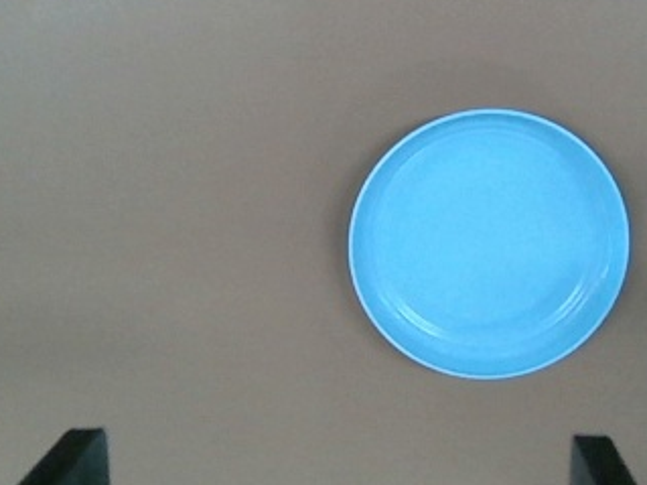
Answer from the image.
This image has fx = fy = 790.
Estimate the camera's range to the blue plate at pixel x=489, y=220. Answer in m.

About 0.569 meters.

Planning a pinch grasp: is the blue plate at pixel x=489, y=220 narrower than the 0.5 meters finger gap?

Yes.

